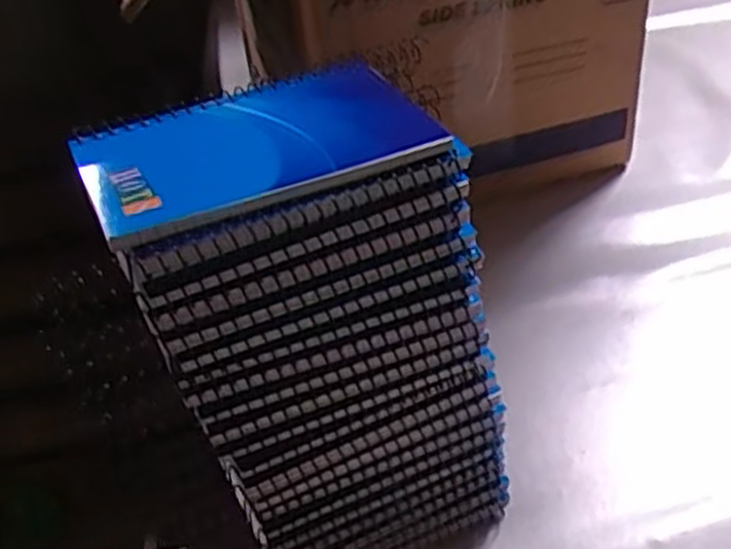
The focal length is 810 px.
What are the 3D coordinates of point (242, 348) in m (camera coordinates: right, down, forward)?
(-0.047, 0.028, 0.307)

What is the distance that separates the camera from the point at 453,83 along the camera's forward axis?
0.60 metres

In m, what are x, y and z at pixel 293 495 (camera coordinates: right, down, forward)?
(-0.032, 0.099, 0.363)

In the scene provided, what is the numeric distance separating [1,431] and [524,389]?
3.551 feet

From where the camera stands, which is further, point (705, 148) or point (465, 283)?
point (705, 148)

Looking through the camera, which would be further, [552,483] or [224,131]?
[552,483]

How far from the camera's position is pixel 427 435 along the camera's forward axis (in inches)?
15.20

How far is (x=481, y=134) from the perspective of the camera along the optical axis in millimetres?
637

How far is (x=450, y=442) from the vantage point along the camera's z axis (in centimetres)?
39.6

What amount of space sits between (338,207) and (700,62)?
2.111 feet

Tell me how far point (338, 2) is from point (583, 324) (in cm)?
27.7

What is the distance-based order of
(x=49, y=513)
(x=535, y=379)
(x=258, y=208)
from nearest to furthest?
1. (x=258, y=208)
2. (x=535, y=379)
3. (x=49, y=513)

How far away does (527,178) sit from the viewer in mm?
673

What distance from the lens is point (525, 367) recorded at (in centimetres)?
53.9

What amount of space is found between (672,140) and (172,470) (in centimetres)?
95.9

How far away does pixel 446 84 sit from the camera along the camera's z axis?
60.0 centimetres

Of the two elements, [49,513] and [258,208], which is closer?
[258,208]

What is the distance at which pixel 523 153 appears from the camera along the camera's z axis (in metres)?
0.66

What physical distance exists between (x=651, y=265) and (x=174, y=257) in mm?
431

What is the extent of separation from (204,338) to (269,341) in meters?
0.03

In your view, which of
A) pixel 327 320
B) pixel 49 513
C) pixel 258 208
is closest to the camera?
pixel 258 208

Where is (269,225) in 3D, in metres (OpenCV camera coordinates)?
(-0.034, -0.017, 0.284)

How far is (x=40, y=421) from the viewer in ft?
4.38
